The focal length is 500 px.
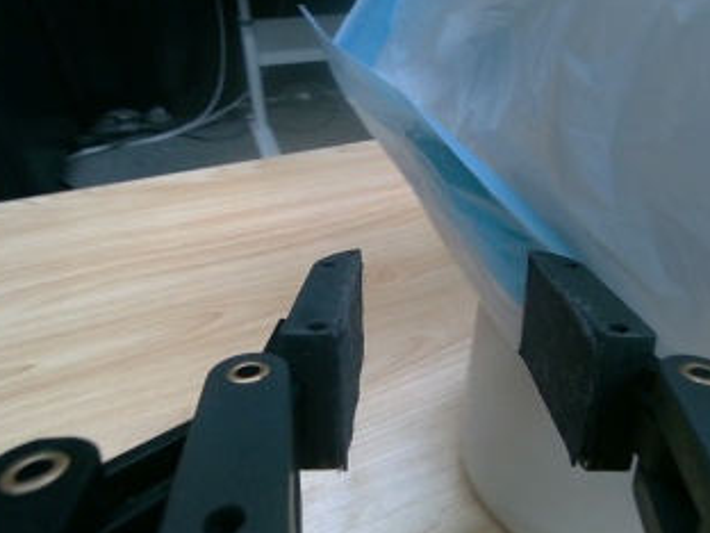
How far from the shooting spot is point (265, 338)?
28.5cm

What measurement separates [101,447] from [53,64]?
181.5 centimetres

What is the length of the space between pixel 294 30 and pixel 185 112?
1.729ft

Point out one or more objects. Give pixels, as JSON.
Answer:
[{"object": "film", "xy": [642, 162]}]

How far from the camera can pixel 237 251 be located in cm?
34.3

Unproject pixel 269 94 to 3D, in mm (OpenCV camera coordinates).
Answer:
(-333, -680, 1986)

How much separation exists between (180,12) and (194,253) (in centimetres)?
164.1

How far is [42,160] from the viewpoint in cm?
140.4

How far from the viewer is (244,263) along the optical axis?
335 millimetres

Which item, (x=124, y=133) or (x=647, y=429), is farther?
(x=124, y=133)

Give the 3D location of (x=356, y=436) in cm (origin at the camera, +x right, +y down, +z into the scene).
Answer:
(0.1, 8.2, 23.8)

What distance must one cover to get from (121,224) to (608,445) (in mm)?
364

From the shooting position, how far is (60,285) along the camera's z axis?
32.2 cm

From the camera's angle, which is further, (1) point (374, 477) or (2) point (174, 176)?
(2) point (174, 176)

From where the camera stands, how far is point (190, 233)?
359mm

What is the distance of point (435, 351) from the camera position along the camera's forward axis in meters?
0.28

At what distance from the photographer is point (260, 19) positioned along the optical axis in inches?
62.82

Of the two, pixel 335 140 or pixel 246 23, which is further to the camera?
pixel 335 140
